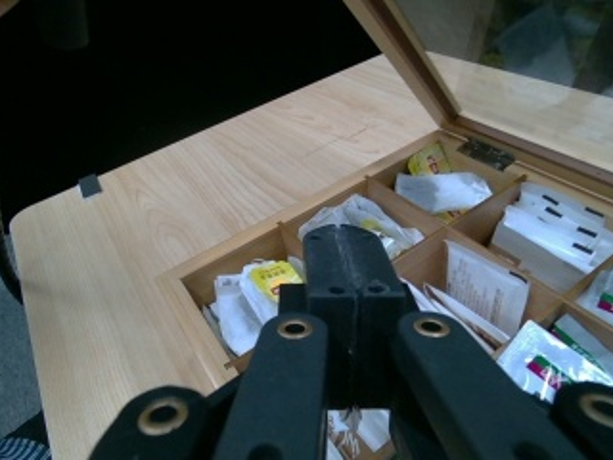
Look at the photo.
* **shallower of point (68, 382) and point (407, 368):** point (407, 368)
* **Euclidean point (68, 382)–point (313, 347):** 0.281 m
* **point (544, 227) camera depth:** 0.243 m
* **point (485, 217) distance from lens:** 0.250 m
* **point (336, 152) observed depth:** 0.448 m
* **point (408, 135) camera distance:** 0.454 m
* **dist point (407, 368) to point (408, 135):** 0.417 m
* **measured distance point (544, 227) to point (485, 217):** 0.033 m
